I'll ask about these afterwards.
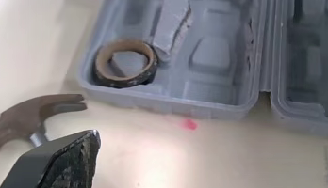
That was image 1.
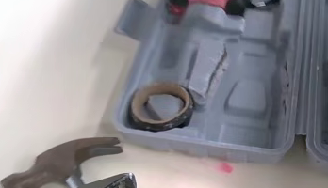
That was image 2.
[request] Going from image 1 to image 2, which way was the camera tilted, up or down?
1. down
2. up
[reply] 2.
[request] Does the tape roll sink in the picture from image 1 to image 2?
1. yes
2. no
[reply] 1.
